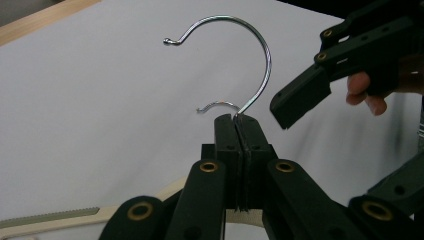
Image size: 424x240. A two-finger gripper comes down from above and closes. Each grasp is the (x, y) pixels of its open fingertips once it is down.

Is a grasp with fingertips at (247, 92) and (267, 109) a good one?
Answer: No

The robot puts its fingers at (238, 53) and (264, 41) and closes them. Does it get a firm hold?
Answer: Yes

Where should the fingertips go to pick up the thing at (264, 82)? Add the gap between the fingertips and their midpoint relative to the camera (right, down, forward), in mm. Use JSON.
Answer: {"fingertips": [[250, 74], [276, 62]], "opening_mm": 43, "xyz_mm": [65, -65, 274]}

